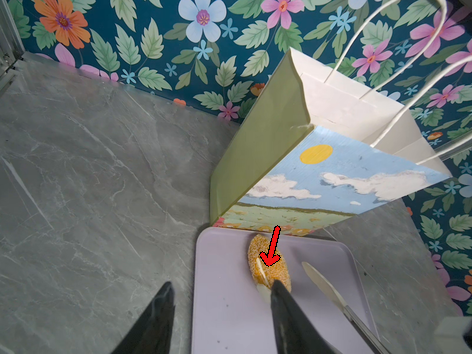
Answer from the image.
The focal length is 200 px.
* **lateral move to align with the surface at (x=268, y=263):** right by 7.7 cm
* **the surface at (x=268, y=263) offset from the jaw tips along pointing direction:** 17.3 cm
